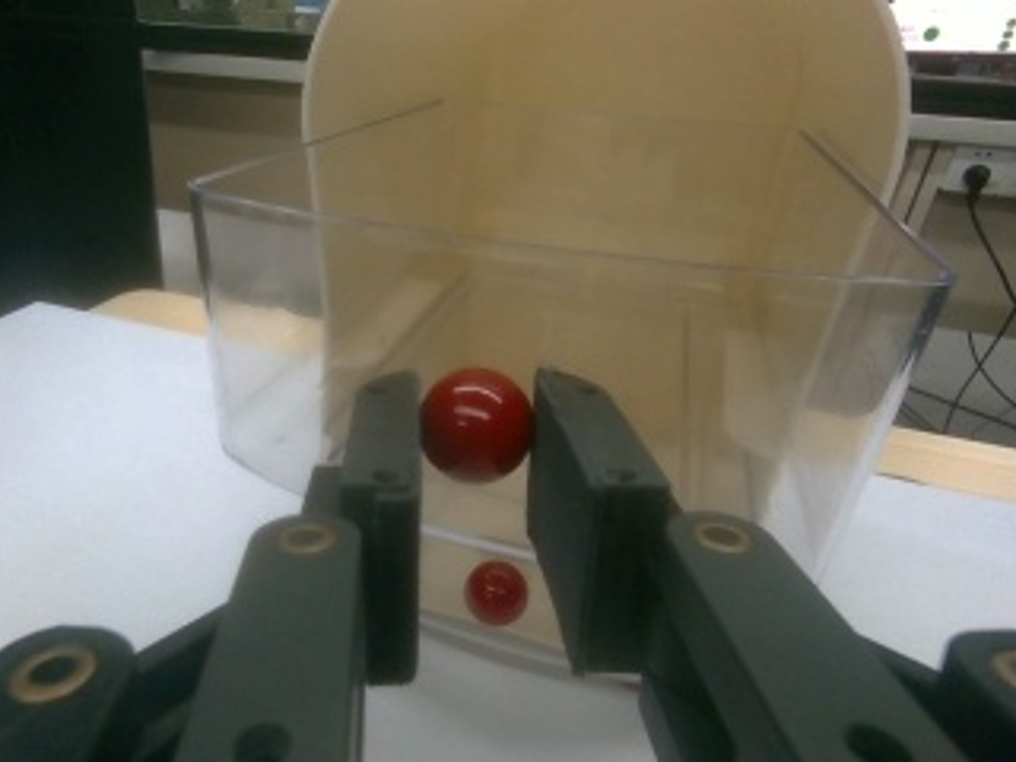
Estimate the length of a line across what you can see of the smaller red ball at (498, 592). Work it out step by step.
Actual size ≈ 1.7 cm
Opposite edges: (465, 592), (528, 592)
Apparent size = 528 - 465 = 63 px
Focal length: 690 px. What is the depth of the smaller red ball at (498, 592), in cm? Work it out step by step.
Depth = focal length × actual size / apparent size = 690 × 1.7 / 63 = 18.6 cm
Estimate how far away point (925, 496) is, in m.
0.328
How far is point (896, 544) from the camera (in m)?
0.297
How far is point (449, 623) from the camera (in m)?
0.244
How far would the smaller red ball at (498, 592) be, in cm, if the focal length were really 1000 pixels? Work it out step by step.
Depth = focal length × actual size / apparent size = 1000 × 1.7 / 63 = 27.0 cm
